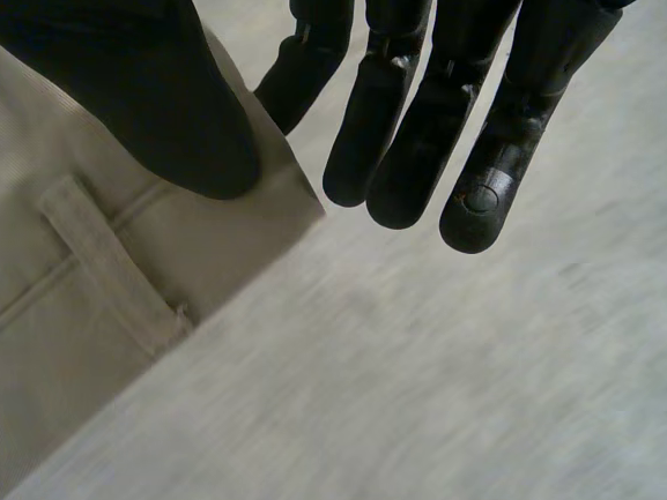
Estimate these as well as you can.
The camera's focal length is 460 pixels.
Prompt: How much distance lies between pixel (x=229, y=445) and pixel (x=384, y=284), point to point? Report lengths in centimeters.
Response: 28.3

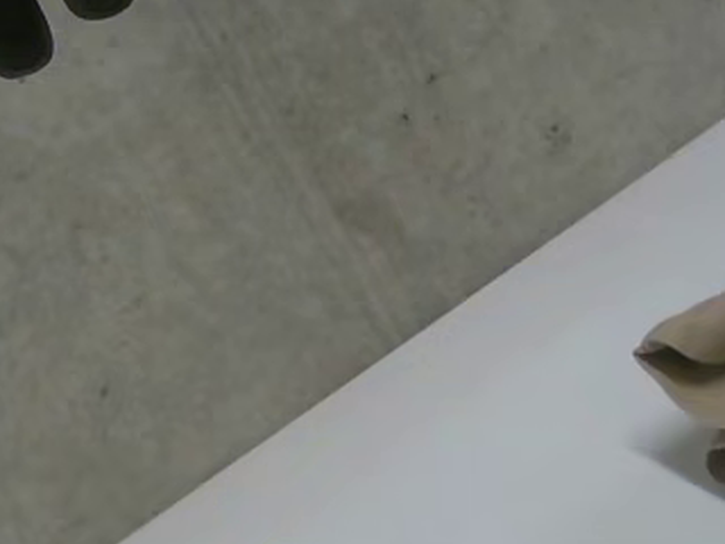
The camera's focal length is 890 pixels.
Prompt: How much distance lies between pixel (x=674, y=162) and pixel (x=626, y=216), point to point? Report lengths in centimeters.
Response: 10.0

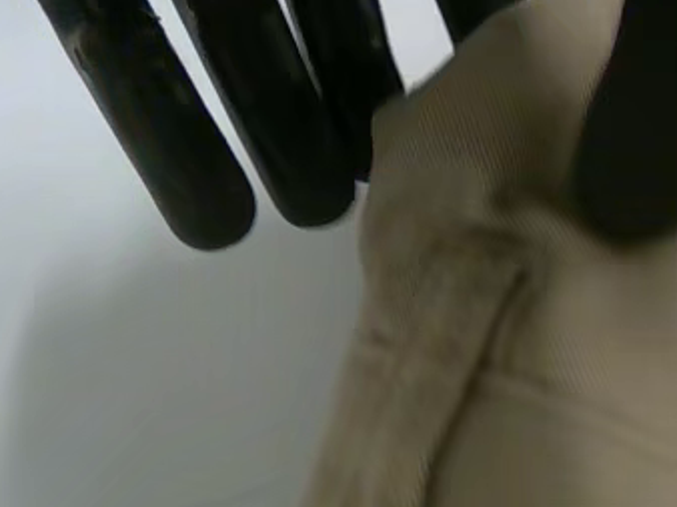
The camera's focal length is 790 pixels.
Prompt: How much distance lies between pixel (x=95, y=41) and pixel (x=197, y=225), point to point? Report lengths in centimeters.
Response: 3.4

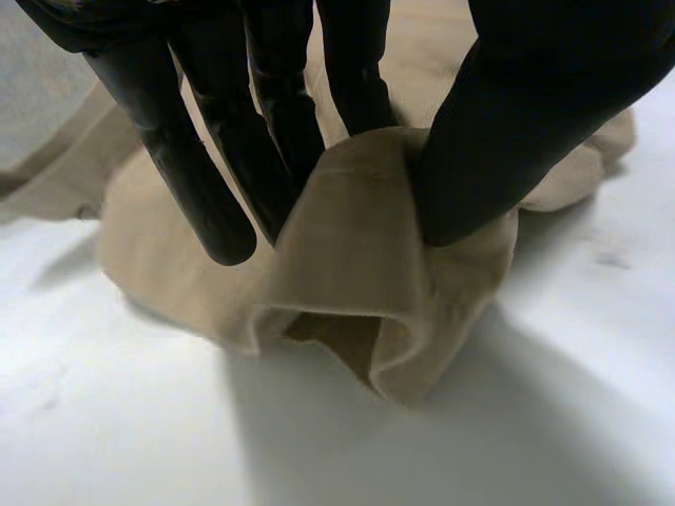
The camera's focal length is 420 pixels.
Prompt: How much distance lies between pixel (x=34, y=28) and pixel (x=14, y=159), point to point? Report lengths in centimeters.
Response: 19.4

